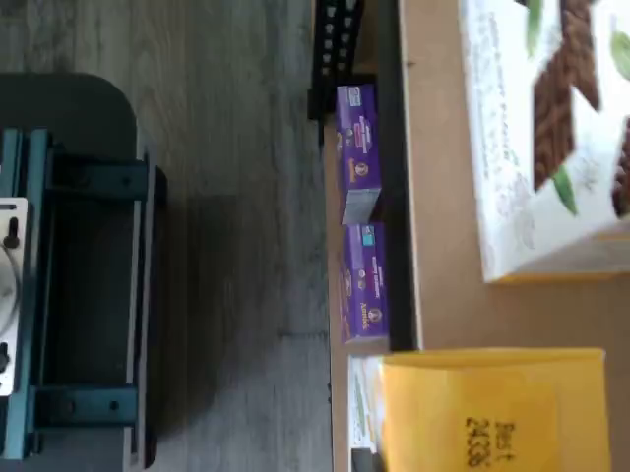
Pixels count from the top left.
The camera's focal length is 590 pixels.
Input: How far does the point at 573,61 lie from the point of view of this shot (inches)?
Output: Close to 6.6 in.
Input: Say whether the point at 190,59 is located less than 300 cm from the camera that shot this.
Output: Yep
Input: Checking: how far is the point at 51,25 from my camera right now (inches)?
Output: Maybe 41.5 in.
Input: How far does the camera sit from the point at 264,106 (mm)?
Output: Somewhere near 1041 mm.
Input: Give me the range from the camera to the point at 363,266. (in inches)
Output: Maybe 27.9 in.
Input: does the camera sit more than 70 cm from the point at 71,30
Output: Yep
